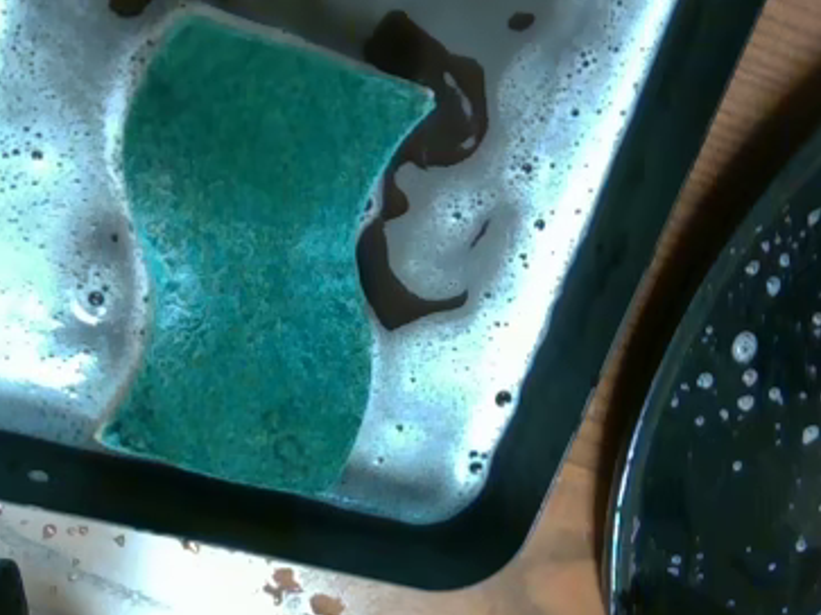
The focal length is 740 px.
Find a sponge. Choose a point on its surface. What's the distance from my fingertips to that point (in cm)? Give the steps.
Where the fingertips would meet: at (317, 602), depth ≈ 9.5 cm
Sponge: at (252, 252), depth ≈ 18.5 cm
Ahead = object depth - fingertip depth = 18.5 - 9.5 = 9.0 cm
Right of the fingertips ≈ -1.7 cm
Down from the fingertips ≈ -5.6 cm
Total distance = √(ahead² + right² + down²) = √(9.0² + (-1.7)² + (-5.6)²) = 10.7 cm
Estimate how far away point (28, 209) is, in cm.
19.5
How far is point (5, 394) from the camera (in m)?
0.21
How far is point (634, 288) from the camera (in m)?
0.20
